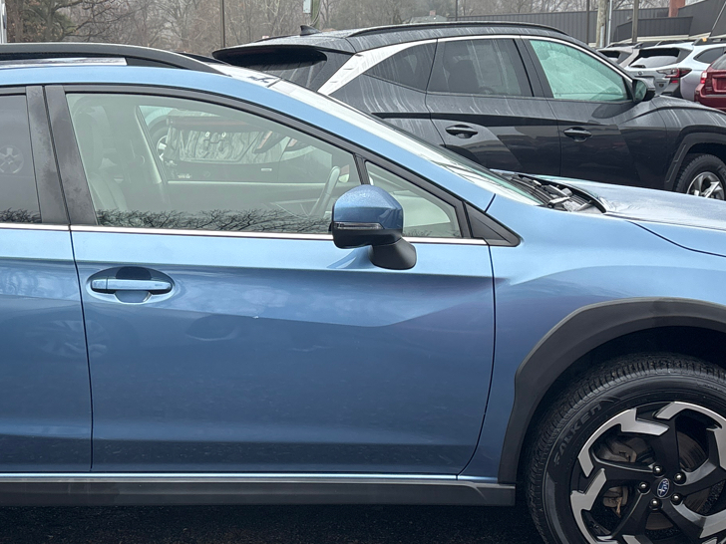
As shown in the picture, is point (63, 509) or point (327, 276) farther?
point (63, 509)

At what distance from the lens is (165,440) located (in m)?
3.36

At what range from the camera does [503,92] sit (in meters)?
8.20

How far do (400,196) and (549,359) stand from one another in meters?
0.66

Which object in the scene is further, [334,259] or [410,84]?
[410,84]

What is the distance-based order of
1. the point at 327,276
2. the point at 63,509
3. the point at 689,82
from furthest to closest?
the point at 689,82
the point at 63,509
the point at 327,276

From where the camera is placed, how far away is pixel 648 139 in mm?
8780

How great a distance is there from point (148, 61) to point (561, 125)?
5.16 meters

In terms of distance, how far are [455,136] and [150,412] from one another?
4.67 m

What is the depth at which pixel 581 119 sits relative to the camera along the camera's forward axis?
27.8 feet

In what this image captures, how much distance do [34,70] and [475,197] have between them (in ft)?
4.70

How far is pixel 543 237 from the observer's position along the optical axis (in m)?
3.49

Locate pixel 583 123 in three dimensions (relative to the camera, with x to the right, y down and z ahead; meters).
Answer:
(1.55, -1.06, 8.45)

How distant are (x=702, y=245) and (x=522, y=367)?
683mm

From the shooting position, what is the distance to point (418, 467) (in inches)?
136

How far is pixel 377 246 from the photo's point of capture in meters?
3.36

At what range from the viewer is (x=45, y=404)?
3.30 metres

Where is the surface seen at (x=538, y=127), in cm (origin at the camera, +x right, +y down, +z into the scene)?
(120, -101, 823)

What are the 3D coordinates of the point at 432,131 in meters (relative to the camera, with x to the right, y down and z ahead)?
(0.44, -0.92, 7.64)

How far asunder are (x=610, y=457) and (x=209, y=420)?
1.20m

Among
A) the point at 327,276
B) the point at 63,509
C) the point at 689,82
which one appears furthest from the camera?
the point at 689,82

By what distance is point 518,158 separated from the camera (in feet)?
26.6

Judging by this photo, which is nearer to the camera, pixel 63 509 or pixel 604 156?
pixel 63 509
